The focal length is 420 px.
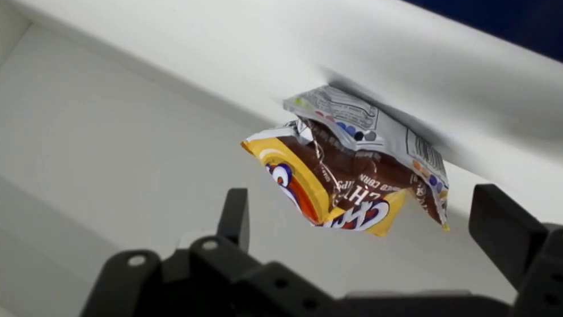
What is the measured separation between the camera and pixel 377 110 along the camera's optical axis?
24.3 centimetres

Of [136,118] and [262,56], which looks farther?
[136,118]

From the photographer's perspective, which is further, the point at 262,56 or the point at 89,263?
the point at 89,263

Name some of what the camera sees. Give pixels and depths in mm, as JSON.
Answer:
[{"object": "crumpled packet", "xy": [358, 164], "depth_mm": 229}]

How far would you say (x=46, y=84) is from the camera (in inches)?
20.36

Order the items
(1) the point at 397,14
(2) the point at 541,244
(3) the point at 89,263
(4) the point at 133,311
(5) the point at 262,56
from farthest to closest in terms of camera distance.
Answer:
(3) the point at 89,263 > (5) the point at 262,56 > (1) the point at 397,14 > (2) the point at 541,244 > (4) the point at 133,311

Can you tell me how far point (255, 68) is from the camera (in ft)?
0.954

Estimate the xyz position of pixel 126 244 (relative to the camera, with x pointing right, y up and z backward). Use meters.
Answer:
(-0.175, -0.097, -0.469)

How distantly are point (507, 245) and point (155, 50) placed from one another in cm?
32.8

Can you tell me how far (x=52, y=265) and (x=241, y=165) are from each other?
240mm

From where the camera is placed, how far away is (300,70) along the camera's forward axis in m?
0.255

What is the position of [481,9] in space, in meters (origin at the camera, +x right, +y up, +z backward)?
(0.068, 0.051, -0.141)

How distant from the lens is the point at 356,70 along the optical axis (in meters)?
0.217

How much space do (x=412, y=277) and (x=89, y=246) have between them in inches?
14.19

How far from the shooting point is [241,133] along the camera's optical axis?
489 mm

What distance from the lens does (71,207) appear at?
48.2 cm

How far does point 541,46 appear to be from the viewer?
0.454ft

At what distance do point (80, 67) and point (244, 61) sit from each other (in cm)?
32.5
